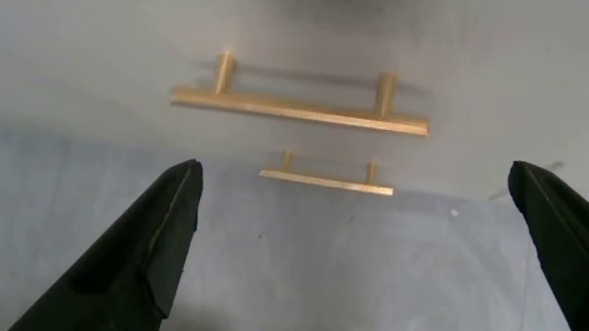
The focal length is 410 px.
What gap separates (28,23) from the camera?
10.26 inches

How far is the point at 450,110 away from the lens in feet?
0.88

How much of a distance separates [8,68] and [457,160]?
39.1 centimetres

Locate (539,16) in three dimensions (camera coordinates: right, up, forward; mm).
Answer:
(100, 61, 162)

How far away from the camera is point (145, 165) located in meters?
0.73

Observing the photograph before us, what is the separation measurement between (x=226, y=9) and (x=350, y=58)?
6.9 cm

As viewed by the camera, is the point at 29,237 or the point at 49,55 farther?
the point at 29,237

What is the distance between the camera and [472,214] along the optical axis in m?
0.62

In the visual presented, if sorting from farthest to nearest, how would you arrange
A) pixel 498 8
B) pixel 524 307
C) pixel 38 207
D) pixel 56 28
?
pixel 38 207 → pixel 524 307 → pixel 56 28 → pixel 498 8

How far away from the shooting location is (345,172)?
0.49 metres

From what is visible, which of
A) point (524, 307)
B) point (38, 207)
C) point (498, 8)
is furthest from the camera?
point (38, 207)

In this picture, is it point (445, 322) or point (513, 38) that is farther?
point (445, 322)

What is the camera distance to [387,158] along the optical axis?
0.41 m

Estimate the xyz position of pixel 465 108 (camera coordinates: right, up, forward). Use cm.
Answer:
(11.1, 3.7, 25.9)

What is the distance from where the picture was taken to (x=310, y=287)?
2.075ft

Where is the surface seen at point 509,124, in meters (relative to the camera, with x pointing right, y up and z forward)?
(0.148, 0.028, 0.271)

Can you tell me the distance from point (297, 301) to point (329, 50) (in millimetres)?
492

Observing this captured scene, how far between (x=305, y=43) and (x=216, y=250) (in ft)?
1.69

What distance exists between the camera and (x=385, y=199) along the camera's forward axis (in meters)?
0.65

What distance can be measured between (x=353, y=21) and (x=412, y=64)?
0.05 meters

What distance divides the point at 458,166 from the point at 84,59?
1.088 feet

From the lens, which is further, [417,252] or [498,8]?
[417,252]

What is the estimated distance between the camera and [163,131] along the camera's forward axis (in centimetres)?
47.5
